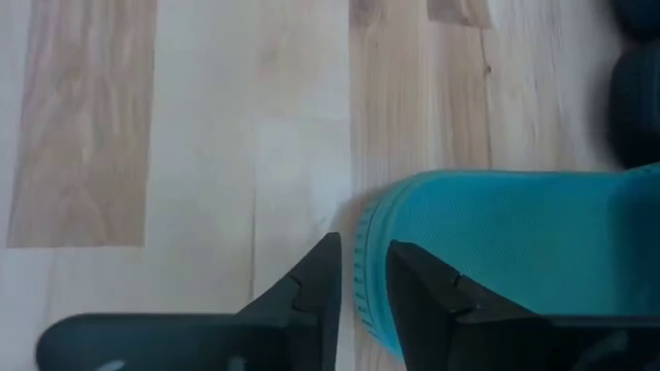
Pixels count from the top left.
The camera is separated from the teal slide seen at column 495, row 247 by 14.6 cm.
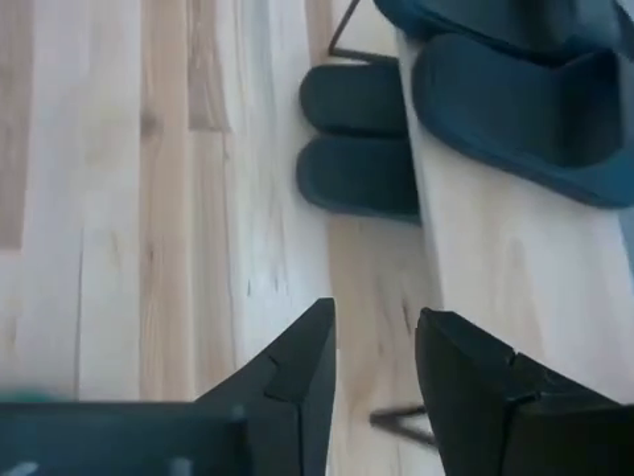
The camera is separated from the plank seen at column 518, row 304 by 31.2 cm.
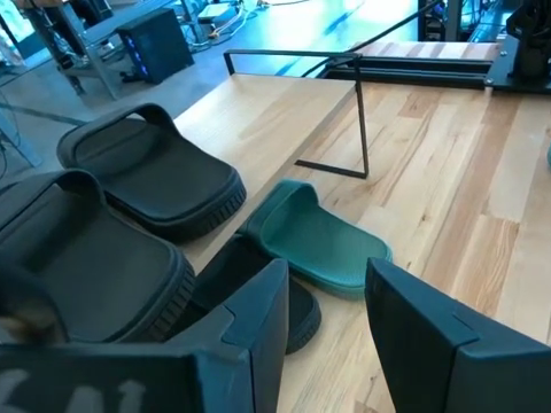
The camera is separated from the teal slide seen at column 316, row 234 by 44.6 cm.
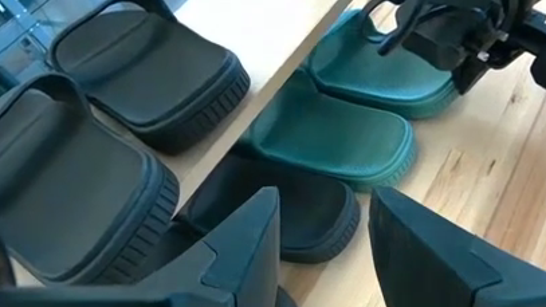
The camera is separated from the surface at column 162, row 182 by 21.9 cm.
